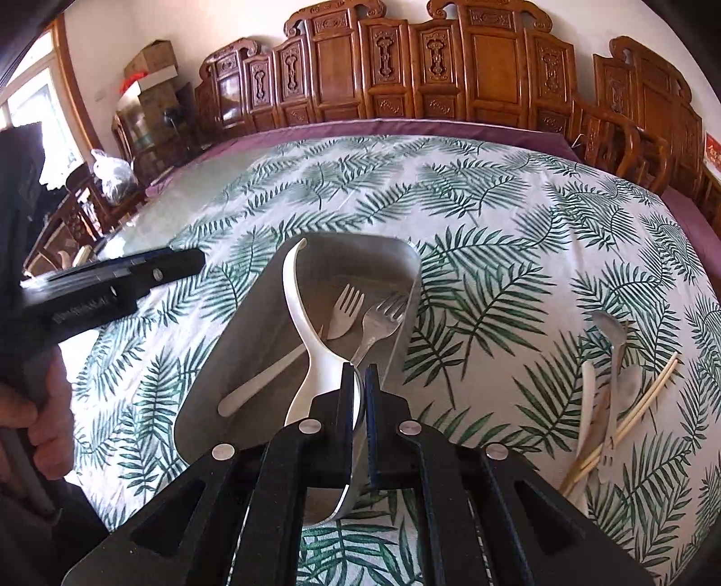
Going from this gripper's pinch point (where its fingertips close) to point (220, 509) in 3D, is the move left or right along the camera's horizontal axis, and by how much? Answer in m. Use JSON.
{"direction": "left", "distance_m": 0.034}

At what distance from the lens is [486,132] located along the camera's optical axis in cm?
77.8

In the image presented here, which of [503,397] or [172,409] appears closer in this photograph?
[503,397]

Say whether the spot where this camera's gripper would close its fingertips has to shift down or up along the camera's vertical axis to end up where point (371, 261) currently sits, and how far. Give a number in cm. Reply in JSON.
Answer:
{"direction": "up", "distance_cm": 7.4}

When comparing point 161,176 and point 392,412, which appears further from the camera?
point 161,176

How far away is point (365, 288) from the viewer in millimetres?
252

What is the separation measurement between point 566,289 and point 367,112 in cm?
119.1

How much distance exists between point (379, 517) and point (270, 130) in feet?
5.261

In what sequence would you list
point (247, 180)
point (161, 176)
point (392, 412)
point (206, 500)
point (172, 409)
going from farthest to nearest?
1. point (161, 176)
2. point (247, 180)
3. point (172, 409)
4. point (392, 412)
5. point (206, 500)

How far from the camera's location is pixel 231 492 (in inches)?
2.14

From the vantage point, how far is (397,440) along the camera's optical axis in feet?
0.250

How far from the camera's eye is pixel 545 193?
325 millimetres

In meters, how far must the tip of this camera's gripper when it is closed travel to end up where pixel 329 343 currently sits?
0.101

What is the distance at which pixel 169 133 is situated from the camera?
46.21 inches

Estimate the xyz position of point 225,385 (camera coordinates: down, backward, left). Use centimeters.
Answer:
(6.1, -18.6, 10.0)

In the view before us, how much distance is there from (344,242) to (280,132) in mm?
1265

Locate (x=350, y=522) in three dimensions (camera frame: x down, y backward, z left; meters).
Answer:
(0.142, -0.139, 0.006)

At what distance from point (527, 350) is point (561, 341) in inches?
1.44

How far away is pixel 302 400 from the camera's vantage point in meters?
0.143

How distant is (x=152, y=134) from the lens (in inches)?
43.95

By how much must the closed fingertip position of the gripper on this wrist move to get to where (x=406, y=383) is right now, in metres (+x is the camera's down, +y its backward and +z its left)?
(0.022, -0.068, -0.034)

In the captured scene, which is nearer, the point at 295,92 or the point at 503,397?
the point at 503,397

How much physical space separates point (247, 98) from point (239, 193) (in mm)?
1250

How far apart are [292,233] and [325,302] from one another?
0.445ft

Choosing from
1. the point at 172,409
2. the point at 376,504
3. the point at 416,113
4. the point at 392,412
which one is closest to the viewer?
the point at 392,412

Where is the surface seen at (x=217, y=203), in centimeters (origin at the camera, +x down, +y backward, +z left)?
(-19.5, -46.2, 27.4)

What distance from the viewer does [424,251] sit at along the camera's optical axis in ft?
0.915
